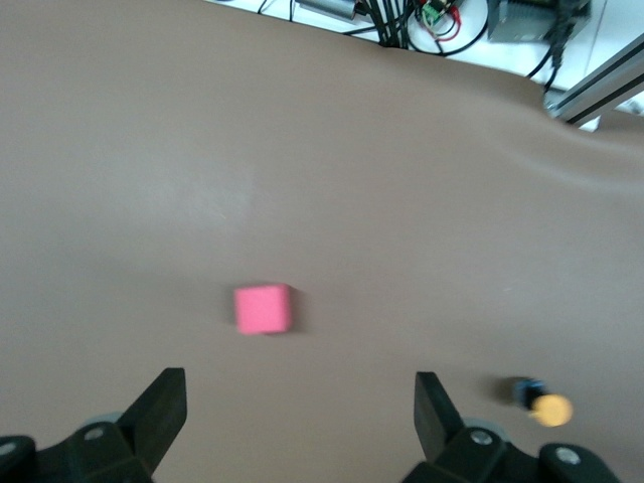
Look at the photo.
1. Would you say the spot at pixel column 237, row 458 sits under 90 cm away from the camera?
yes
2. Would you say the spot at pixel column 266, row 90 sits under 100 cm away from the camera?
yes
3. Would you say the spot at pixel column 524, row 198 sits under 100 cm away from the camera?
yes
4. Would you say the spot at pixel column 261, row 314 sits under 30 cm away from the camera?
no
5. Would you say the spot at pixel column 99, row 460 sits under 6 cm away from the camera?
no
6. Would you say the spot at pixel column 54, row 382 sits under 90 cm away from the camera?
yes
